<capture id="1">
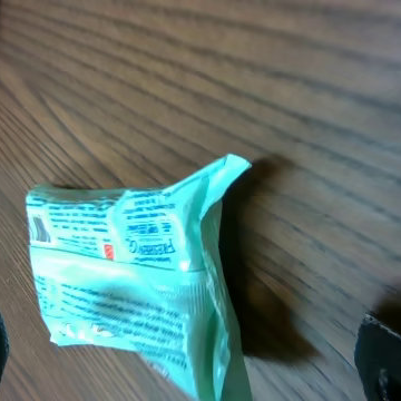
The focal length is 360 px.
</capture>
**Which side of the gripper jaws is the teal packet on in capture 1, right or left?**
left

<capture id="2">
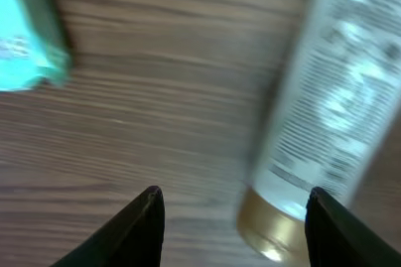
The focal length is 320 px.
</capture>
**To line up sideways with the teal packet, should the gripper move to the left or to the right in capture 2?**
left

